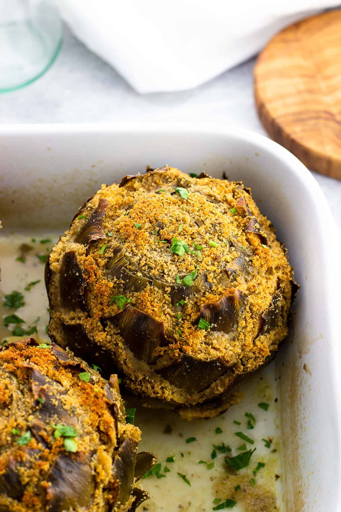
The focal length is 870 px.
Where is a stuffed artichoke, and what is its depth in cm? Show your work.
Pixel: (172, 289)
Opposite edges: (74, 219), (268, 358)
Apparent span = sqrt((268 - 74)^2 + (358 - 219)^2) = 239 px
Real span: about 10.4 cm
Distance from the camera = focal length * real span / apparent span = 870 * 10.4 / 239 = 37.9 cm
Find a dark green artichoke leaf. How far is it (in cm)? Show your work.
Pixel: (193, 373)
Opposite edges: (157, 373), (228, 369)
Apparent span = sqrt((228 - 157)^2 + (373 - 369)^2) = 71 px
Real span: about 3.0 cm
Distance from the camera = focal length * real span / apparent span = 870 * 3.0 / 71 = 36.8 cm
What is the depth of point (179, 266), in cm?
37.4
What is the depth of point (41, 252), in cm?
47.7
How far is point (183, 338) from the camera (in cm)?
36.9
